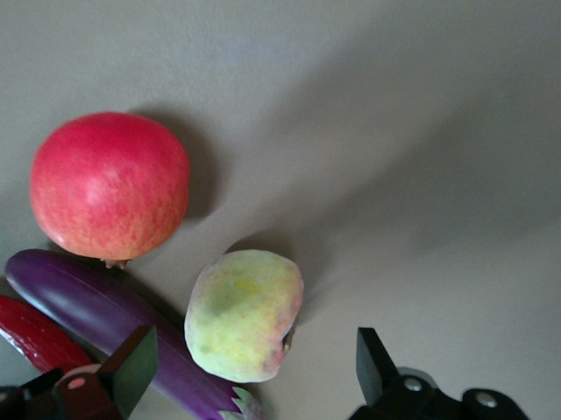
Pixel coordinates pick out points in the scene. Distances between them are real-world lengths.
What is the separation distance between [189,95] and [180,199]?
6.4cm

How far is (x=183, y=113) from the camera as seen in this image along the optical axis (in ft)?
0.663

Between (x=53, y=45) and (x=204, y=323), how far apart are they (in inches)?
7.15

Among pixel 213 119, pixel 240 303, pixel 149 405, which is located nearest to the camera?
pixel 240 303

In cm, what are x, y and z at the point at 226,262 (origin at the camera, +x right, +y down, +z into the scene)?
(-3.3, 3.0, 19.7)

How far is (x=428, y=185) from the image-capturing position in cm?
20.4

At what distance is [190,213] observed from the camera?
0.224m

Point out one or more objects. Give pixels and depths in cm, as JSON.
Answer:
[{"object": "yellowish fruit", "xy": [244, 316], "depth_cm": 18.0}]

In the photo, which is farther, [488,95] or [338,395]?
[338,395]

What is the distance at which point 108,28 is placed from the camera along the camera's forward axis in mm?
189

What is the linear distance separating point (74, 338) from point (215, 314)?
14.3 cm

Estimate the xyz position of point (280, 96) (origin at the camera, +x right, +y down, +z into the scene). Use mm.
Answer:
(-1, -66, 194)

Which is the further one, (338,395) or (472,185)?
(338,395)

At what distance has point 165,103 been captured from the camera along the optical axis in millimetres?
201

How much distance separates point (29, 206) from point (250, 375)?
0.188 m

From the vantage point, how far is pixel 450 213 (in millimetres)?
208

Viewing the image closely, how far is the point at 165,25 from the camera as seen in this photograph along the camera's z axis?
18.6 centimetres

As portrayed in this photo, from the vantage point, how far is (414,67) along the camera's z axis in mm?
183
